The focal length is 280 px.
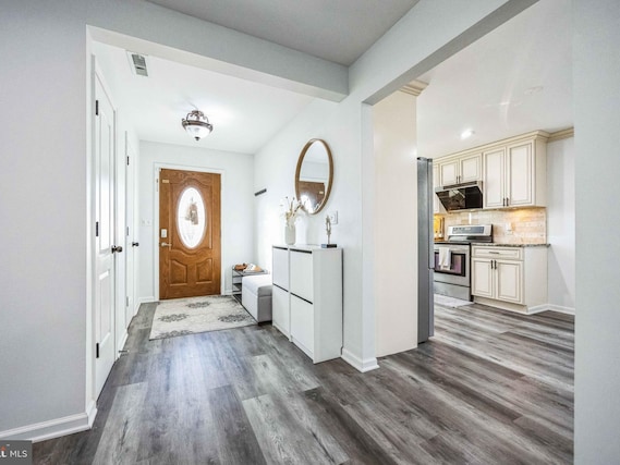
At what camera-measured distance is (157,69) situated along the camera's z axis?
8.38ft

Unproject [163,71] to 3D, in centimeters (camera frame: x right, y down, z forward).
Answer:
(-135, -149, 259)

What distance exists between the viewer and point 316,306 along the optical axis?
2490 mm

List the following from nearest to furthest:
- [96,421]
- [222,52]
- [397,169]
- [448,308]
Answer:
[96,421]
[222,52]
[397,169]
[448,308]

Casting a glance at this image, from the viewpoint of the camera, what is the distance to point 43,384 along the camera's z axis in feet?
4.94

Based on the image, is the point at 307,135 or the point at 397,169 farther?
the point at 307,135

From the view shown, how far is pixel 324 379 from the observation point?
2.19 metres

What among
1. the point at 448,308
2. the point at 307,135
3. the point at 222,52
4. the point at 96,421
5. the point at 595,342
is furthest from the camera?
the point at 448,308

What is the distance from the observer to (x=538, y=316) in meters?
3.95

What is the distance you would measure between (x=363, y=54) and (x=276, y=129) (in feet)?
6.53

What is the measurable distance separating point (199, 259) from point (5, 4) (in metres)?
3.94

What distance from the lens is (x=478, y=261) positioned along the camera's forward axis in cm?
458

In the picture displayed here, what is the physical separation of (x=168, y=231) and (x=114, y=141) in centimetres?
249

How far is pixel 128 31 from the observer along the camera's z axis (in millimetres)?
1726

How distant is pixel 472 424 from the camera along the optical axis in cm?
169

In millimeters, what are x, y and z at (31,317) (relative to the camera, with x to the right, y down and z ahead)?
(-1490, 453, 1490)

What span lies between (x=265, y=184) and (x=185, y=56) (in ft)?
9.50

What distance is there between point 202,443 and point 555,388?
243cm

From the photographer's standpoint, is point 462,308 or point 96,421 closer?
point 96,421

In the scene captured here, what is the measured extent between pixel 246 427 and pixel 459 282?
14.1 ft

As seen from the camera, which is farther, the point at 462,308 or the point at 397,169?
the point at 462,308

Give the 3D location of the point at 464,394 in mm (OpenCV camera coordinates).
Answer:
(1077, 1132, 2003)

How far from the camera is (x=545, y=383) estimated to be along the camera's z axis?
2160 millimetres
